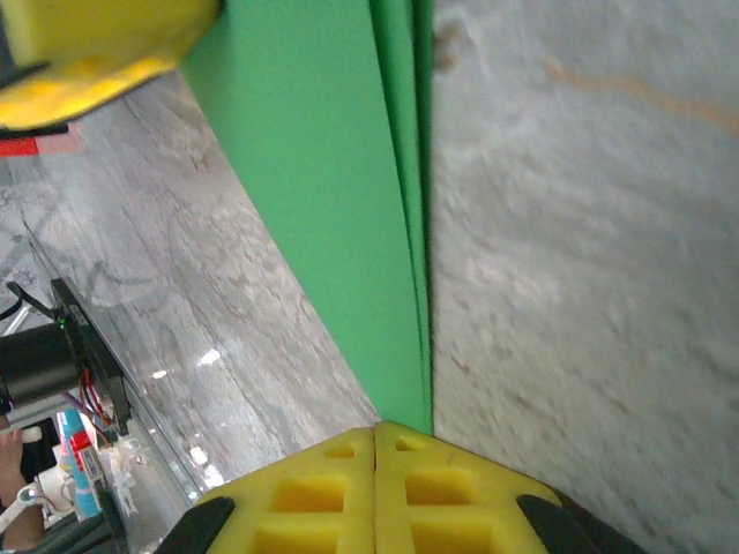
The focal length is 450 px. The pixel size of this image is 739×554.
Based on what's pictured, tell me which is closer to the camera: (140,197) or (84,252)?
(140,197)

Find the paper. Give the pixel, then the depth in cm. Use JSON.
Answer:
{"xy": [346, 196], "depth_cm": 8.0}

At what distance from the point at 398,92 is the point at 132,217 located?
0.555 feet

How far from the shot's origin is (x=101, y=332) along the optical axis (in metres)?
0.357

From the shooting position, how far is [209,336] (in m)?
0.162

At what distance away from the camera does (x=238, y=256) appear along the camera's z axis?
125 mm

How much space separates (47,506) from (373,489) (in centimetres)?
148.5

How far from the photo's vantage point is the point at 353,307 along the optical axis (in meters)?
0.088

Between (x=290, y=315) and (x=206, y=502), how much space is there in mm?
53

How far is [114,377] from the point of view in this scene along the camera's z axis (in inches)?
13.33

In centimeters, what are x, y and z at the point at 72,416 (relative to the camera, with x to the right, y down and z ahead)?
(-49.0, 22.7, 73.2)

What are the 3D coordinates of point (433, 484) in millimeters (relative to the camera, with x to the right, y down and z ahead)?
(10, 33, 72)

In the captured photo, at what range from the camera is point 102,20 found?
81 millimetres

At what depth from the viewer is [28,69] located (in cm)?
8.0

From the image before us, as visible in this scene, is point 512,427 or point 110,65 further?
point 110,65

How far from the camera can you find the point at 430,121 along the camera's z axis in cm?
6.5

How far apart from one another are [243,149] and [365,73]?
0.147 feet

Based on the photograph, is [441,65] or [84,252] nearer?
[441,65]
